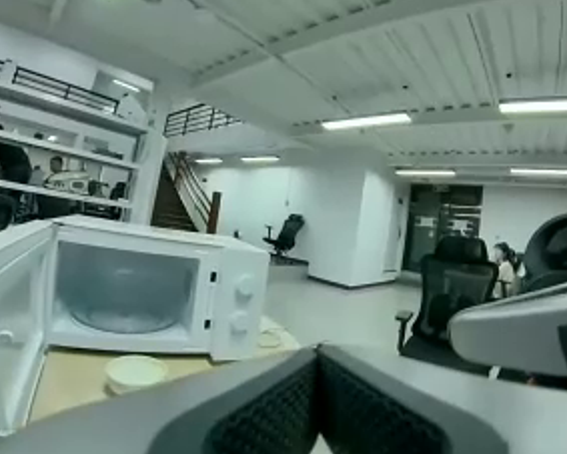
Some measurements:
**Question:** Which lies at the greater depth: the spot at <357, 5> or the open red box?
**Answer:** No open red box in view, so I can't say.

